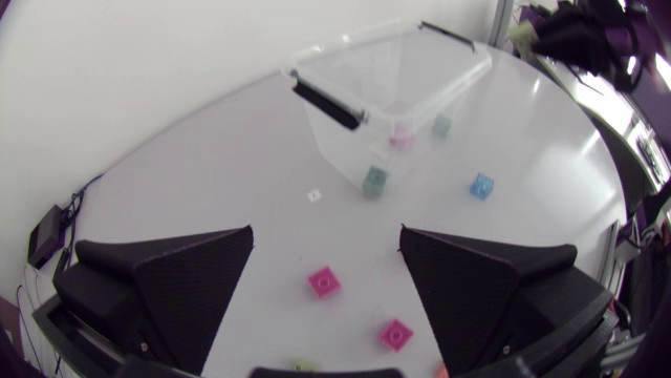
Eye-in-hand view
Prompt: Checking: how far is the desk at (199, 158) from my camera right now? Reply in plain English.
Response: 43.1 centimeters from the camera.

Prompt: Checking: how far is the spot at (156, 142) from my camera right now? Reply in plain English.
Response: 48.2 centimeters from the camera.

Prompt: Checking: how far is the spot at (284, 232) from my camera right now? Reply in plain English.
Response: 32.7 centimeters from the camera.

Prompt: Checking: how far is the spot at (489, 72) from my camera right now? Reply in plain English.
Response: 56.8 centimeters from the camera.

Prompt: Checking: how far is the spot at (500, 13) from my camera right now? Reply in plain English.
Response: 59.3 centimeters from the camera.

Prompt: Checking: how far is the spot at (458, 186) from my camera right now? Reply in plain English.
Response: 34.9 centimeters from the camera.

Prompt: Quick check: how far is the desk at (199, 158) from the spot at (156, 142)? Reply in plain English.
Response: I'd say 18.1 centimeters.

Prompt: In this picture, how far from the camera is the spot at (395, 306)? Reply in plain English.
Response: I'd say 25.4 centimeters.

